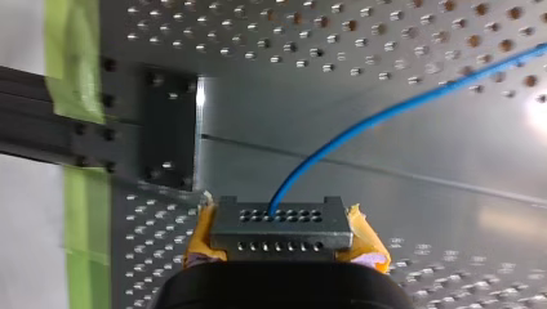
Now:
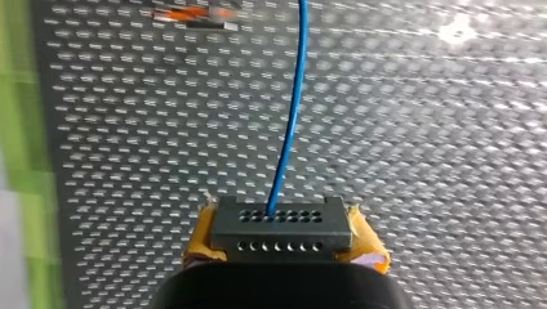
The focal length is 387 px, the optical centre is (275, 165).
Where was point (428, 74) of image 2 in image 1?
out of view
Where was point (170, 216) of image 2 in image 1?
out of view
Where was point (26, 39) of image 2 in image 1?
[110, 227]
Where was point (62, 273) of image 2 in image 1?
out of view
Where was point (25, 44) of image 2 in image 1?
[108, 231]
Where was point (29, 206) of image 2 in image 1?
out of view
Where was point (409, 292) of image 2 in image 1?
out of view
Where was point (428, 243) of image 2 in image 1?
out of view
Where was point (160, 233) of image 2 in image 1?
out of view
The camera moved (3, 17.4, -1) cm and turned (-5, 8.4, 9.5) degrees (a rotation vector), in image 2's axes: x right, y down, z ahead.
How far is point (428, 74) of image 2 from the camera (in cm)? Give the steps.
Same point in image 1: out of view, so can't triangulate
Depth by eye ≈ 34.9 cm
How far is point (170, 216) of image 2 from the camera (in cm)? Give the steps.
Same point in image 1: out of view, so can't triangulate
Depth by eye ≈ 41.6 cm
